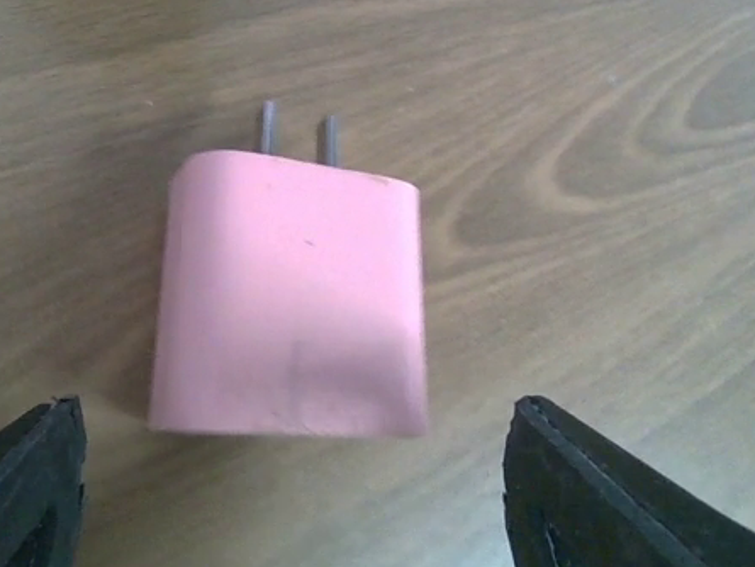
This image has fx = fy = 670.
the plug located at 292,331 how wide
Use cm. Reply in plain English. Answer: Roughly 4.2 cm.
Tell me the distance from the camera to the plug located at 292,331. Use cm. Reply in plain English. Answer: Roughly 9.6 cm from the viewpoint.
